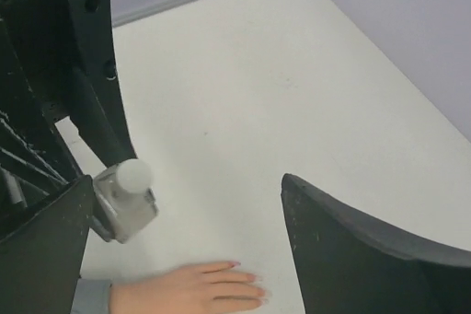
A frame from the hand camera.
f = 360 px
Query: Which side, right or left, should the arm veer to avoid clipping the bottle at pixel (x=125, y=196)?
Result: right
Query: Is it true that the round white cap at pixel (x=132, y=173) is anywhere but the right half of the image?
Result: yes
